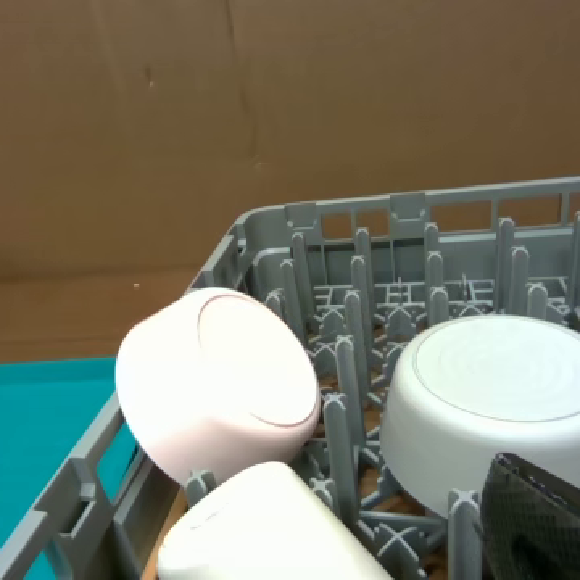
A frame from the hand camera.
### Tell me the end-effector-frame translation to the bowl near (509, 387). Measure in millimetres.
120 mm right; 61 mm down; 116 mm forward.

